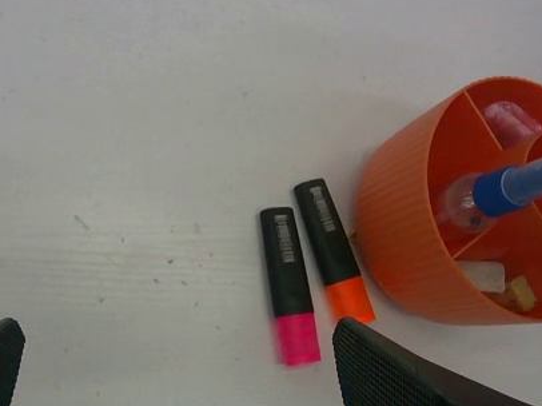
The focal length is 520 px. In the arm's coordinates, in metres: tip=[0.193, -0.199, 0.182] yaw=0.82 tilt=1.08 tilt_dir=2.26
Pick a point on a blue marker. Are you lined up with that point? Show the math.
Blue marker: pixel (519, 188)
Spot straight below the gripper: (109, 375)
Offset right in the image ≈ 0.168 m
Offset up in the image ≈ 0.082 m
Image right, in the arm's axes = (cos(yaw), sin(yaw)) = (cos(0.82), sin(0.82)) = (0.682, 0.731)
Image up, in the arm's axes = (-sin(yaw), cos(yaw)) = (-0.731, 0.682)
Move = offset right · image right + offset up · image up = 0.168 · (0.682, 0.731) + 0.082 · (-0.731, 0.682) = (0.055, 0.179) m
Target = tip + move = (0.193, -0.199) + (0.055, 0.179) = (0.248, -0.020) m
Distance to move = √(0.055² + 0.179²) = 0.187 m
Lined up (within 0.02 m)? 0.187 ≥ 0.02, so no
